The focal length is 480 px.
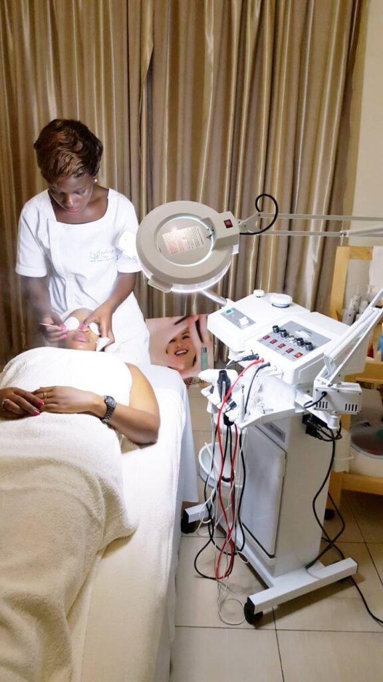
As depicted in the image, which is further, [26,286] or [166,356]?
[166,356]

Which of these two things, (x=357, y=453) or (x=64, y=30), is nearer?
(x=357, y=453)

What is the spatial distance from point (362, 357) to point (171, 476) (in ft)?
1.91

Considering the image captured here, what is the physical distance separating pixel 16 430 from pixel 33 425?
0.04 meters

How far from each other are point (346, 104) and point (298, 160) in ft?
1.11

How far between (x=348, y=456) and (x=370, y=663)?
563mm

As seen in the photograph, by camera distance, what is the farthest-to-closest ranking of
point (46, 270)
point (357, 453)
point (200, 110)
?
point (200, 110) > point (46, 270) > point (357, 453)

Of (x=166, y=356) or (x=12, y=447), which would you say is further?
(x=166, y=356)

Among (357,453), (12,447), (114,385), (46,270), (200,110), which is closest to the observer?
(12,447)

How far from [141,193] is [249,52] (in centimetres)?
85

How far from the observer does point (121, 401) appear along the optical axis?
1.37m

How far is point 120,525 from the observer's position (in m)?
1.03

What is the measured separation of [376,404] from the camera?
2062 millimetres

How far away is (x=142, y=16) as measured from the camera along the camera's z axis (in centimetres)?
227

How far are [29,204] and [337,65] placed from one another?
63.5 inches

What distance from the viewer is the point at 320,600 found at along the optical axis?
4.92ft

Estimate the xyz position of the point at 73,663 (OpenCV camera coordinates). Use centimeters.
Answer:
(-19, 53, 79)

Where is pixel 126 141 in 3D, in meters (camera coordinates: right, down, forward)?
(-0.33, -1.02, 2.47)

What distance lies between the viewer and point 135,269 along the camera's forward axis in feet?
6.95

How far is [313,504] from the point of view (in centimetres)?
143

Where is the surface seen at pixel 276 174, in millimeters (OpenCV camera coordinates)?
(439, -859, 2488)

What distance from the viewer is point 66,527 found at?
0.89m

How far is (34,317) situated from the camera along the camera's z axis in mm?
2631
